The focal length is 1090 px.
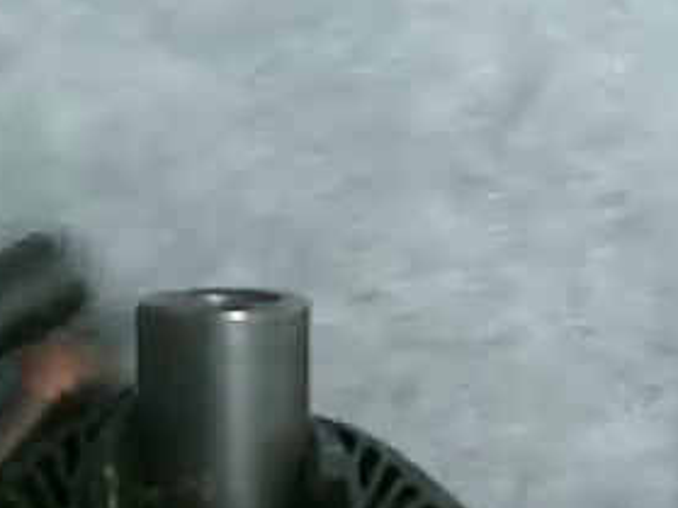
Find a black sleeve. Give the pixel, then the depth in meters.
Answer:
[219,370], 0.113 meters

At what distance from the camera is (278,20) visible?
27.8 cm

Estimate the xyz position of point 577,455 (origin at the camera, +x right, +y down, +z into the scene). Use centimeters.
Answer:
(4.6, 3.9, 21.5)

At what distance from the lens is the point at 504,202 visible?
0.25 m

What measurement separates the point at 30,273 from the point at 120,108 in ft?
0.20

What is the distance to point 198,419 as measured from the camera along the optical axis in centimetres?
11.3

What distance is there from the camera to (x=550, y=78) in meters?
0.28

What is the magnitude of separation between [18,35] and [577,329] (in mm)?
145

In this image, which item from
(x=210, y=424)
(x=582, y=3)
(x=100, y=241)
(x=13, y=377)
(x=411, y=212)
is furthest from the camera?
(x=582, y=3)

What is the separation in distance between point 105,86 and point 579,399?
4.98 inches

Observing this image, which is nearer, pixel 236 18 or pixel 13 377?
pixel 13 377

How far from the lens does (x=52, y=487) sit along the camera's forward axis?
4.37 inches

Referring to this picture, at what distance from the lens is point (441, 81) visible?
0.28 metres

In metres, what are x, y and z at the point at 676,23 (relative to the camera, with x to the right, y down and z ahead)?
(0.094, -0.065, 0.310)

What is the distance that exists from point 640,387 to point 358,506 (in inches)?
5.24

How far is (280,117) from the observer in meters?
0.26

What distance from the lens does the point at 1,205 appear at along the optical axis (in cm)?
22.5

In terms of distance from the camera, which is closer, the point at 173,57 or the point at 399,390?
the point at 399,390
